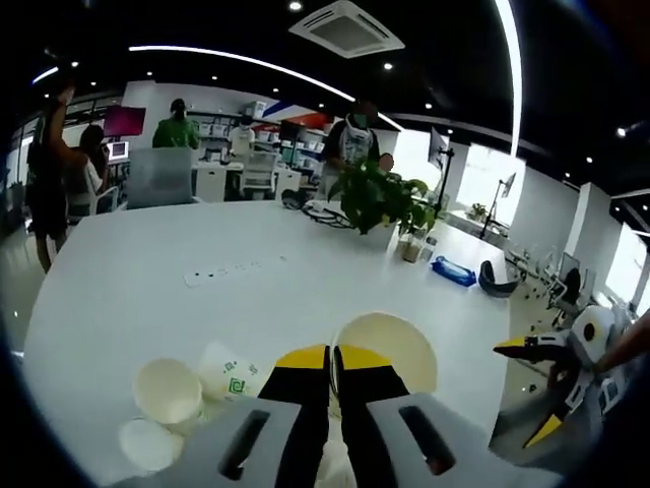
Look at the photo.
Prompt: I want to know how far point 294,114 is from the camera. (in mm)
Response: 5076 mm

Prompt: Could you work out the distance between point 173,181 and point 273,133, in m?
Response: 4.331 m

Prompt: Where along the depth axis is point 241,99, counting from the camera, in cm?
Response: 400.7 cm

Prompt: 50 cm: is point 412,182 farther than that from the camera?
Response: yep

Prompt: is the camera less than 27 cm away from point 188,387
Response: yep

